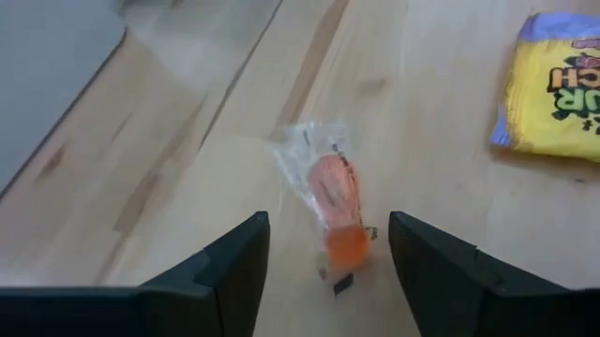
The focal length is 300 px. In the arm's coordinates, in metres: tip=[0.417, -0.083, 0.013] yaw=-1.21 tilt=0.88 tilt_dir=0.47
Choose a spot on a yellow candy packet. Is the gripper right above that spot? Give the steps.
Yellow candy packet: at (548, 109)
Where the gripper would land: (332, 234)
Gap right in the picture: about 0.090 m
Gap up in the picture: about 0.045 m
Picture right, in the arm's axes = (cos(yaw), sin(yaw)) = (cos(-1.21), sin(-1.21)) = (0.353, -0.936)
Picture up, in the arm's axes = (-sin(yaw), cos(yaw)) = (0.936, 0.353)
Move = gap right * picture right + gap up * picture up = 0.090 * (0.353, -0.936) + 0.045 * (0.936, 0.353) = (0.074, -0.068) m
Goal = tip + move = (0.417, -0.083) + (0.074, -0.068) = (0.491, -0.151) m
Distance to move = sqrt(0.074^2 + (-0.068)^2) = 0.100 m
Lined up (within 0.02 m)? 0.100 >= 0.02, so no
